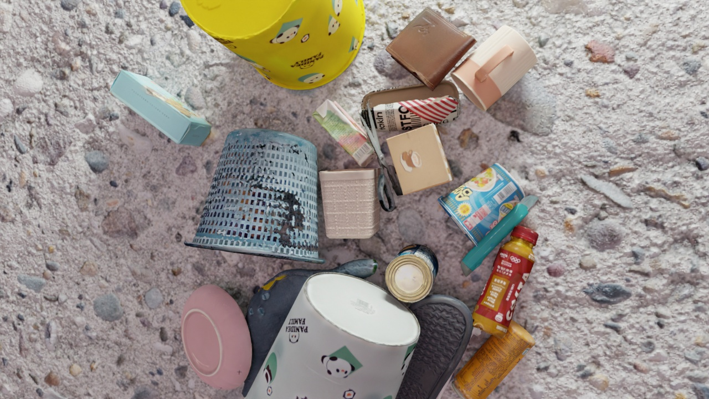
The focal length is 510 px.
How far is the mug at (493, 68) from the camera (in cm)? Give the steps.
Endpoints: (465, 95), (525, 39)
True size ≈ 12.5 cm
Size in pixels = √((525 - 465)² + (95 - 39)²) = 82 px
Depth = focal length × true size / size in pixels = 510 × 12.5 / 82 = 77.7 cm
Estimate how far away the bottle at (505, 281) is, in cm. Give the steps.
Endpoints: (527, 227), (485, 332)
True size ≈ 17.8 cm
Size in pixels = √((527 - 485)² + (332 - 227)²) = 113 px
Depth = focal length × true size / size in pixels = 510 × 17.8 / 113 = 80.3 cm
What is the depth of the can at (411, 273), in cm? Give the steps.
Endpoints: (411, 244), (411, 303)
True size ≈ 9.5 cm
Size in pixels = 303 - 244 = 59 px
Depth = focal length × true size / size in pixels = 510 × 9.5 / 59 = 82.1 cm
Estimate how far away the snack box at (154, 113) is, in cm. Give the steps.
Endpoints: (116, 76), (205, 141)
True size ≈ 20.0 cm
Size in pixels = √((205 - 116)² + (141 - 76)²) = 110 px
Depth = focal length × true size / size in pixels = 510 × 20.0 / 110 = 92.7 cm
